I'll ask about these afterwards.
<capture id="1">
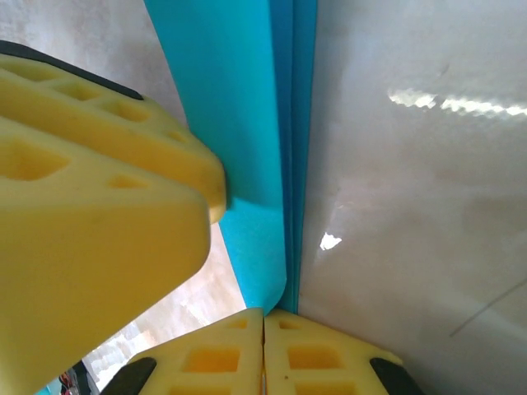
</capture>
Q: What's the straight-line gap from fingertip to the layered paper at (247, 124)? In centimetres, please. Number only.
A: 5.7
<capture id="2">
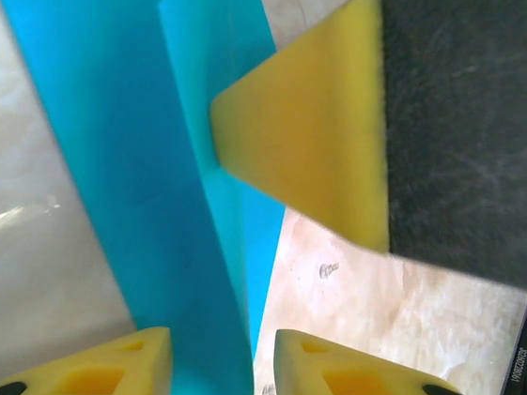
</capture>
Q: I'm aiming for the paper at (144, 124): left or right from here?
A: left
